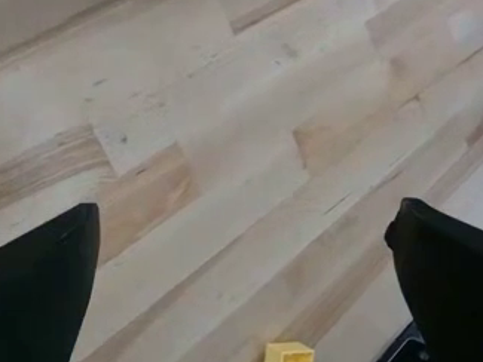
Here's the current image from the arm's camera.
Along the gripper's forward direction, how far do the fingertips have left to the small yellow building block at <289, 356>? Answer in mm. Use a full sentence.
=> The along-axis distance from the fingertips to the small yellow building block at <289, 356> works out to 185 millimeters.
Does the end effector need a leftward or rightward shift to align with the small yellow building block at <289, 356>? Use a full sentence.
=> To bring the tool in line with the small yellow building block at <289, 356>, nudge it right.
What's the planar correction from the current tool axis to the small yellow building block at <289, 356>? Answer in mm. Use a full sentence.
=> To center the small yellow building block at <289, 356> on the tool axis, the gripper moves 55 millimeters to the right and 223 millimeters down.
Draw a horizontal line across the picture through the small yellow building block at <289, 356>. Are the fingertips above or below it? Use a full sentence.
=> In the picture, the fingertips are above the small yellow building block at <289, 356>.
